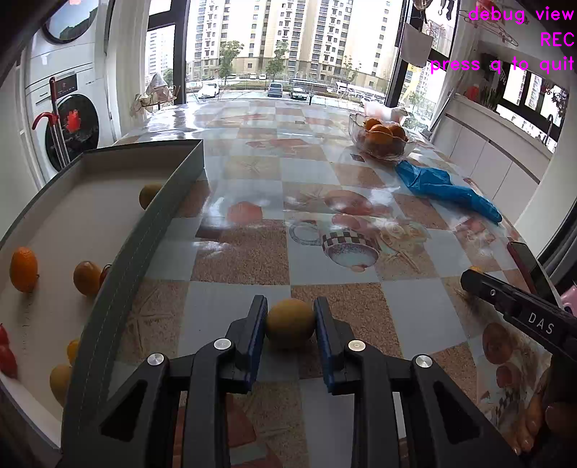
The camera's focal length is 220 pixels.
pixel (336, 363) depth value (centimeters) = 7.2
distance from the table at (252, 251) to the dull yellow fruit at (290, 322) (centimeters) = 7.1
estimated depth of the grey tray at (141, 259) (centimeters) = 12.4
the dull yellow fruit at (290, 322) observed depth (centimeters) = 10.4
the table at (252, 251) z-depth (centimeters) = 16.0
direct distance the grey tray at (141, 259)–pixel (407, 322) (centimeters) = 18.5
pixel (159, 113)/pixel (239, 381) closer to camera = pixel (239, 381)
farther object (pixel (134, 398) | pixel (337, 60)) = pixel (337, 60)
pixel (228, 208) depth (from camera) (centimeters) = 19.1
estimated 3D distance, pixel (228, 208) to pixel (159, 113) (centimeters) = 49.7
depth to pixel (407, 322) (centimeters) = 13.2
